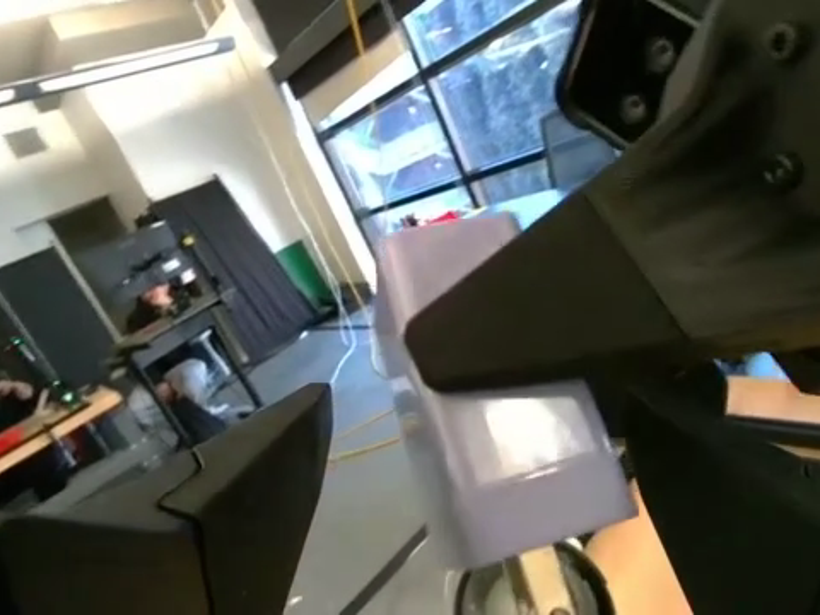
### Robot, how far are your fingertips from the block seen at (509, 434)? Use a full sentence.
The separation between the fingertips and the block seen at (509, 434) measures 2 centimetres.

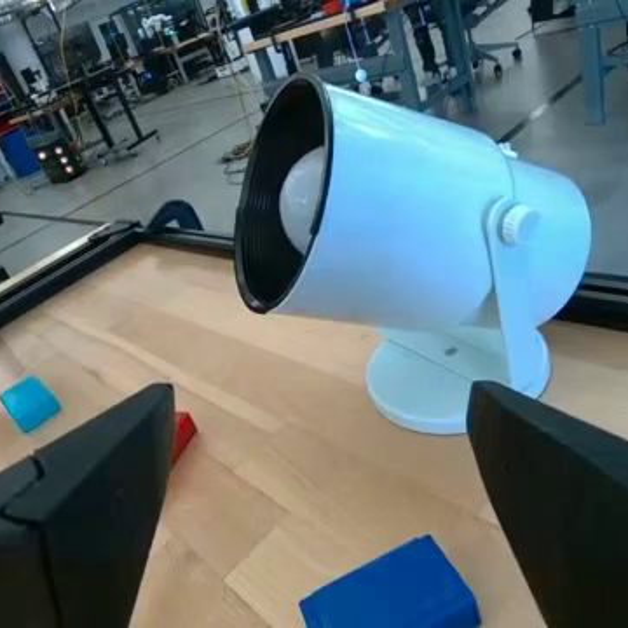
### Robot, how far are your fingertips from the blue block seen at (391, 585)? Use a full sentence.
The separation between the fingertips and the blue block seen at (391, 585) measures 15 centimetres.

